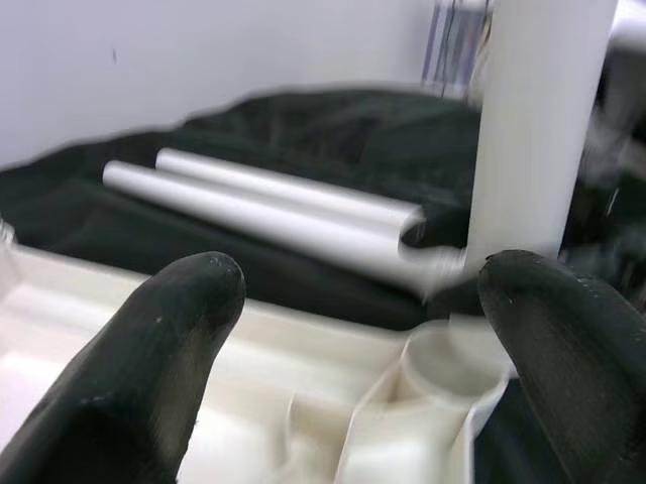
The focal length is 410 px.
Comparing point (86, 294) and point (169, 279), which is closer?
point (169, 279)

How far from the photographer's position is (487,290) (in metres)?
0.096

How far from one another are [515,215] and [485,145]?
0.026 metres

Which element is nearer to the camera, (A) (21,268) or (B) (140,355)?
(B) (140,355)

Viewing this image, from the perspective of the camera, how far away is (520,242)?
0.466 feet

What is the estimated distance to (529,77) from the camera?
12.3cm

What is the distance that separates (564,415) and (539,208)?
0.279 ft

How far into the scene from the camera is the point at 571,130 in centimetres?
12.8

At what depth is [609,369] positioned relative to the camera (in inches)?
2.42

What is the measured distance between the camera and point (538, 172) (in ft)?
0.438

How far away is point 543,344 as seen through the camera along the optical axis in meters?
0.075

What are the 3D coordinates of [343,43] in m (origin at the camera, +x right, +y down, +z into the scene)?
(0.034, -0.412, 0.855)

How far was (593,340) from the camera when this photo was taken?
0.214ft

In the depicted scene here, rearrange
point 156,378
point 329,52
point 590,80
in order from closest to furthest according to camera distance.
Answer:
point 156,378, point 590,80, point 329,52

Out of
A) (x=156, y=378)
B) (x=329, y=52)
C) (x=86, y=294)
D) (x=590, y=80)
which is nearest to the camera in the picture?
(x=156, y=378)

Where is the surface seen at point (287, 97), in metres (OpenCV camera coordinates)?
(-0.076, -0.270, 0.771)

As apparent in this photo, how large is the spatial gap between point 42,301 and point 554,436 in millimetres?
337

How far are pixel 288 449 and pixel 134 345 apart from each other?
6.75 inches

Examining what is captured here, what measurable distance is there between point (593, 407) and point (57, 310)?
1.085 feet

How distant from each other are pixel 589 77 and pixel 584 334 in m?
0.092

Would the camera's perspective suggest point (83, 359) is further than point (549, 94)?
No

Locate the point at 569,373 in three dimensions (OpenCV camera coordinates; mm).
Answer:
(40, 22, 68)

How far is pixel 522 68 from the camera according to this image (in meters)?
0.123
